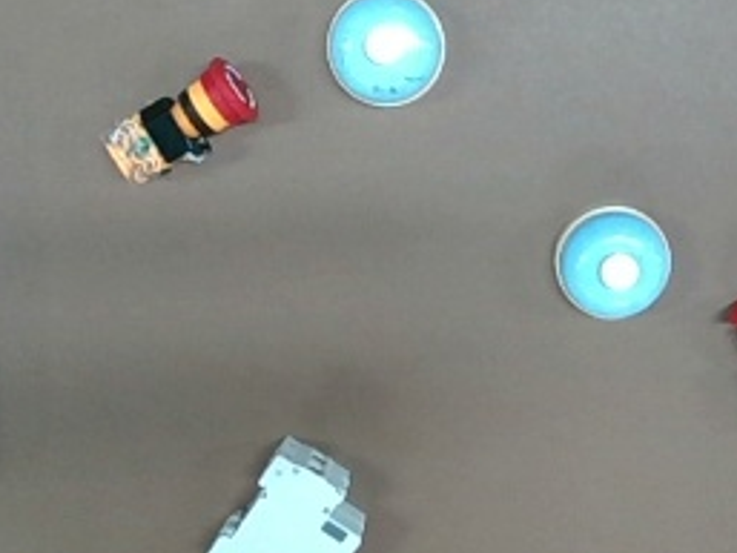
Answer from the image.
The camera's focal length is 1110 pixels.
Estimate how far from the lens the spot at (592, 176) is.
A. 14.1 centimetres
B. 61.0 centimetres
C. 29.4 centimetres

B

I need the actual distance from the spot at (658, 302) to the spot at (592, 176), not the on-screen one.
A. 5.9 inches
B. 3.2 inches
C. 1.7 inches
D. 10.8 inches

B

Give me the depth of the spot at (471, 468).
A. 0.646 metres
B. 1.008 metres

A

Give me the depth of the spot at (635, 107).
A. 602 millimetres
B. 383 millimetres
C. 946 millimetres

A

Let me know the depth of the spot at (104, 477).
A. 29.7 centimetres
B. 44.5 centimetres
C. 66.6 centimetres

C

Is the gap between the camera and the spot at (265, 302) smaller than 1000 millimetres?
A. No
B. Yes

B

